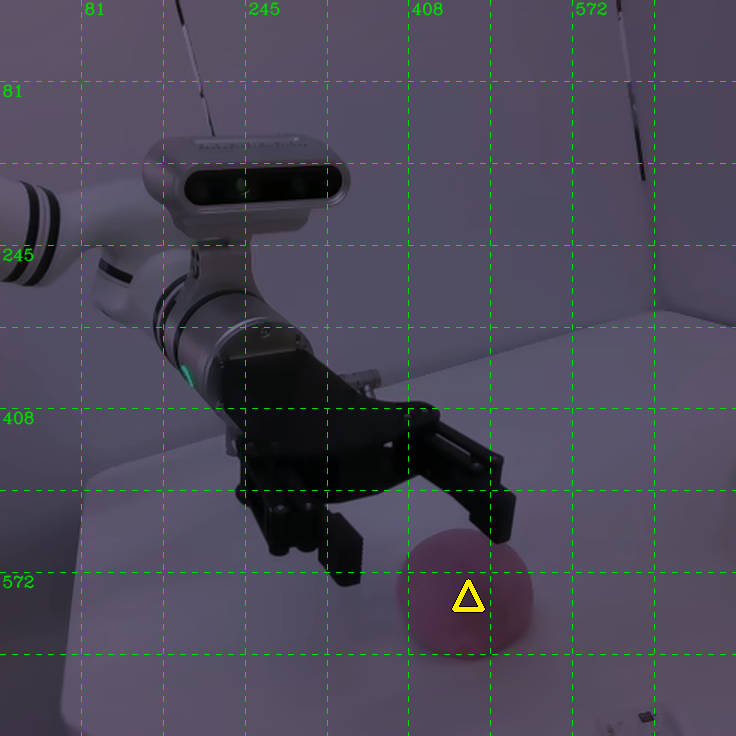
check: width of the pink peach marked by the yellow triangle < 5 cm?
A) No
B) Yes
A) No
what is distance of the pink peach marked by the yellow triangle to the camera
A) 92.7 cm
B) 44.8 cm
B) 44.8 cm
